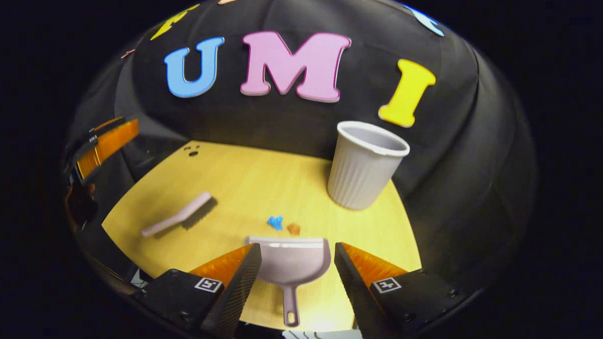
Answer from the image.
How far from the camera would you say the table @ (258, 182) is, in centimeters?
54.2 centimeters
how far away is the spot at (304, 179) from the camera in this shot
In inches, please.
22.9 inches
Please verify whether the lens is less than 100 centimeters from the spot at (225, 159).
Yes
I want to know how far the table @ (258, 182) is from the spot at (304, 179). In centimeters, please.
16.6 centimeters
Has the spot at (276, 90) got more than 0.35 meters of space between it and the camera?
Yes
